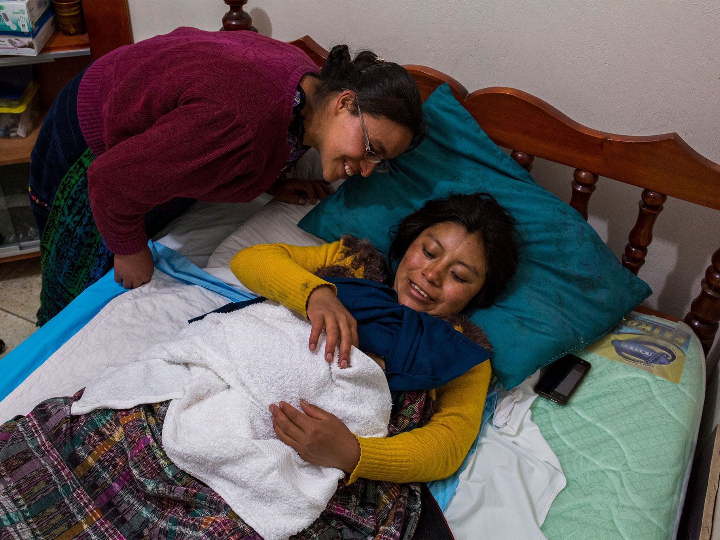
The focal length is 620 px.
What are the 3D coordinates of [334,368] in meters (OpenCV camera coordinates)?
(-0.05, 0.19, 1.22)

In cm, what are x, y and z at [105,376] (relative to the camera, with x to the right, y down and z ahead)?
(-51, 21, 123)

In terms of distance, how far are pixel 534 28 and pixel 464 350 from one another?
33.4 inches

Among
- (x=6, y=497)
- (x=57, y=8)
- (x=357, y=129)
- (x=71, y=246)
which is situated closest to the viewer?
(x=6, y=497)

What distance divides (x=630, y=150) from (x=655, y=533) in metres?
0.85

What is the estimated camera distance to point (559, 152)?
1.59m

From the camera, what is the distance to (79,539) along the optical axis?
1.04m

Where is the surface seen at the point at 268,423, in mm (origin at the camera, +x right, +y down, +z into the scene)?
(-171, 288, 1164)

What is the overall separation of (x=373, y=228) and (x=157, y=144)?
603mm

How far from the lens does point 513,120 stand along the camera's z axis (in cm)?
161

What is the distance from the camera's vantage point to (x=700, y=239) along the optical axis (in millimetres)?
1620

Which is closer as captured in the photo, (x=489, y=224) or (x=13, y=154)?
(x=489, y=224)

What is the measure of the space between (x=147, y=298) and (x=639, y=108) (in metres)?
1.32

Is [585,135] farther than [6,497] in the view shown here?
Yes

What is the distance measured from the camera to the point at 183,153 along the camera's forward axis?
4.23ft

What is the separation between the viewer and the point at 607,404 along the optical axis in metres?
1.44

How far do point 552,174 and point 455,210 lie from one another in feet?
1.55

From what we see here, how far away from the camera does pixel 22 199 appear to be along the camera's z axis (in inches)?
92.2

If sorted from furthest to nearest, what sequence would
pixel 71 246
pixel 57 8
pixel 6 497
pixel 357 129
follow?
pixel 57 8
pixel 71 246
pixel 357 129
pixel 6 497

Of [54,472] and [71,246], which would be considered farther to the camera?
[71,246]

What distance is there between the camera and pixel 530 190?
159 cm

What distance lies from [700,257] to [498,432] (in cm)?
75

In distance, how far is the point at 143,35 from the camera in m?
2.22
